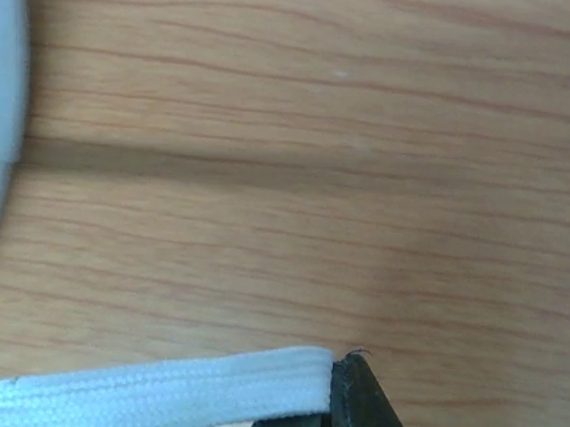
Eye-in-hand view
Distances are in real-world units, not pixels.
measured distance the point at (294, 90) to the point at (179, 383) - 68 millimeters
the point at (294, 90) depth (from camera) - 119 millimeters
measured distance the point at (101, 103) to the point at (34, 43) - 24 millimeters
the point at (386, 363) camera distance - 114 millimeters
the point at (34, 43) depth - 134 millimeters
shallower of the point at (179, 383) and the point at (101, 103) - the point at (179, 383)
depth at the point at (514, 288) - 108 millimeters
